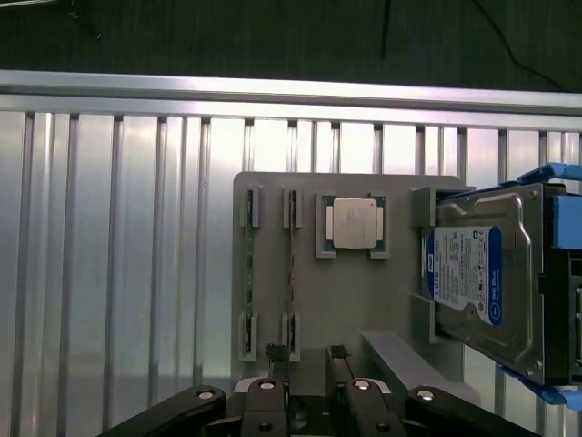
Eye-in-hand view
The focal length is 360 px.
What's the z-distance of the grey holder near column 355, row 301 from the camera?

The camera is separated from the grey holder near column 355, row 301 by 0.319m.

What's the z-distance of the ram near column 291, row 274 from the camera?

The camera is separated from the ram near column 291, row 274 by 0.314m.

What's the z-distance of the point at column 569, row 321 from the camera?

The camera is separated from the point at column 569, row 321 by 0.175m.

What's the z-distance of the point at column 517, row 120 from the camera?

The camera is separated from the point at column 517, row 120 by 0.338m.

